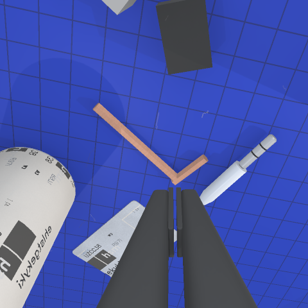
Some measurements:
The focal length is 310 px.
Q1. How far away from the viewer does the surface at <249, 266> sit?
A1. ~27 centimetres

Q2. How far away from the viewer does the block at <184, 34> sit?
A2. ~16 centimetres

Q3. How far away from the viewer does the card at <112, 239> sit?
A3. ~26 centimetres

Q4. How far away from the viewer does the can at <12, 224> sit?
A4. ~17 centimetres

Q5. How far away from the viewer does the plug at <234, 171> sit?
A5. ~21 centimetres

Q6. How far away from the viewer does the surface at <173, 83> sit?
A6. ~19 centimetres

